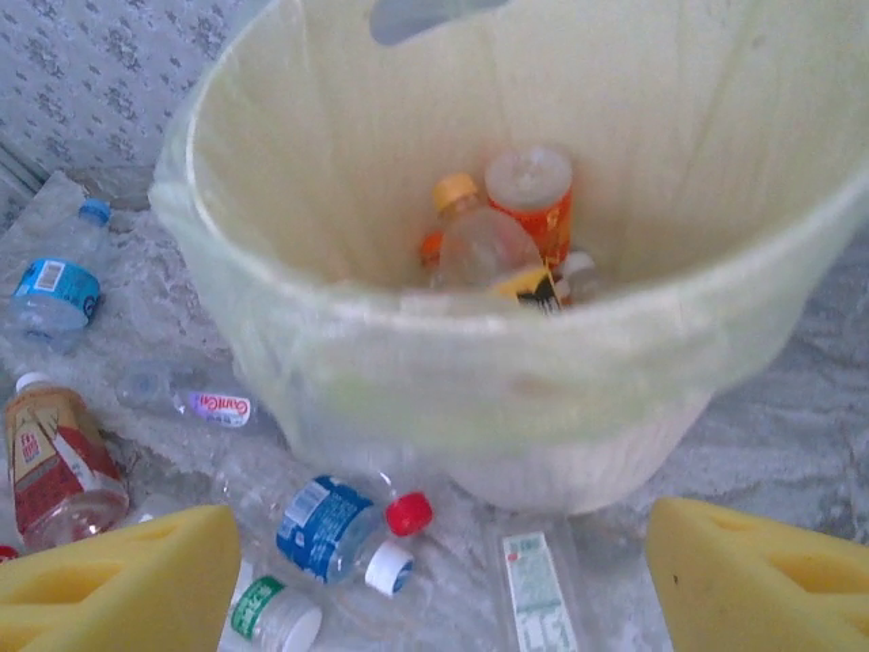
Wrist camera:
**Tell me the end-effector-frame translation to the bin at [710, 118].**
In the end effector's own frame, reaching the bin at [710, 118] takes a move of 14.9 centimetres to the right, 5.2 centimetres up and 23.7 centimetres forward.

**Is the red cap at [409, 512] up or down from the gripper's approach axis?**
For pointing at the red cap at [409, 512], the required vertical shift in the gripper's frame is down.

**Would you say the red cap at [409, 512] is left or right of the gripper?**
Left, I think.

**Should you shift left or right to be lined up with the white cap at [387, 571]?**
Left, as far as I can tell.

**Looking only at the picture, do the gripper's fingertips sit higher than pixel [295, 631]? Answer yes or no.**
Yes.

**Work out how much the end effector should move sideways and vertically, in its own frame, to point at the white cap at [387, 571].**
Aligning the claw with the white cap at [387, 571] in the gripper's frame takes 3.2 centimetres to the left and 22.2 centimetres down.

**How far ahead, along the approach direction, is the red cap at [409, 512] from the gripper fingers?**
20.8 centimetres in the pointing direction.

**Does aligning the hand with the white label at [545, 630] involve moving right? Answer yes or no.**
Yes.

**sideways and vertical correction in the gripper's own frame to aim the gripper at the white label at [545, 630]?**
Shift 6.1 centimetres to the right and 21.2 centimetres down.

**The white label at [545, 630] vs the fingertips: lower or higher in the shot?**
In the shot, the white label at [545, 630] appears lower than the fingertips.

